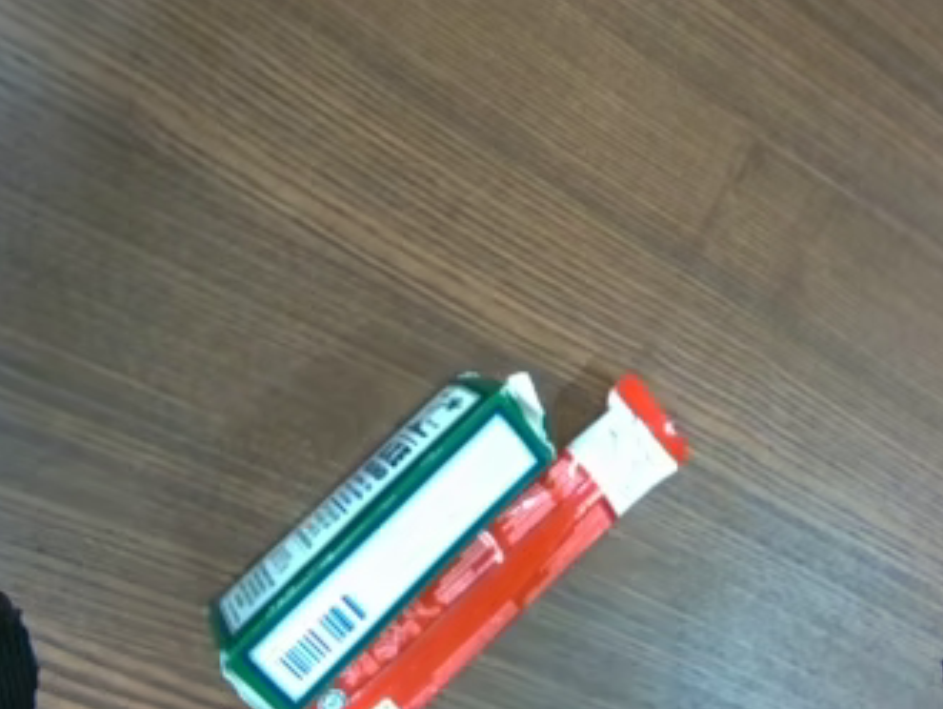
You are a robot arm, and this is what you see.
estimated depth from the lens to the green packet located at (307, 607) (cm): 21.9
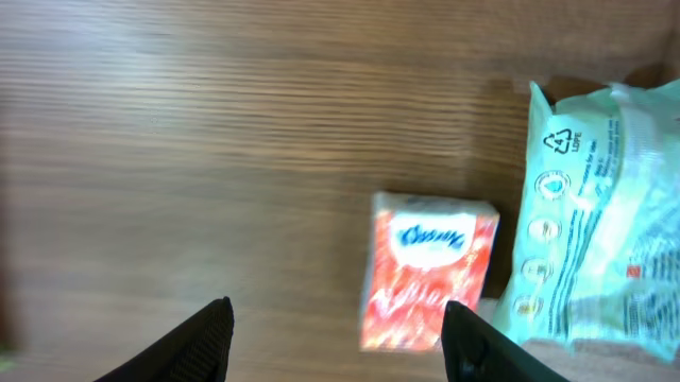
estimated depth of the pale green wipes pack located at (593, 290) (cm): 14.5
